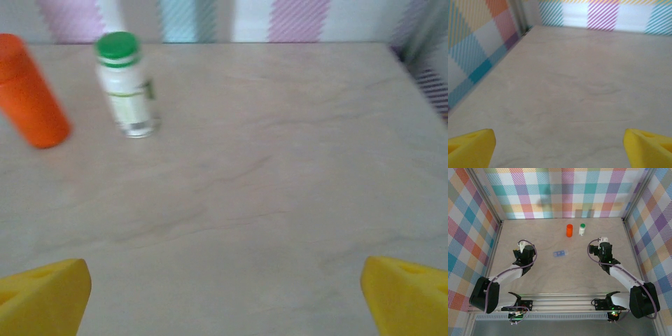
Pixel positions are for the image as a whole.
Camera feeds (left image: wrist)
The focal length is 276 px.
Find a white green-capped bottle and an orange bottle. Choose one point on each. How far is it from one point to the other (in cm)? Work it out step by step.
White green-capped bottle: pixel (126, 87), depth ≈ 26.9 cm
Orange bottle: pixel (30, 94), depth ≈ 26.4 cm
Difference across the image ≈ 9.1 cm
Depth difference = 26.9 - 26.4 = 0.5 cm
Distance = √(difference across the image² + depth difference²) = √(9.1² + 0.5²) = 9.1 cm
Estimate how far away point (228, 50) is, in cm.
44.2
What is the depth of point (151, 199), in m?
0.28
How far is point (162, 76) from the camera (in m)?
0.40
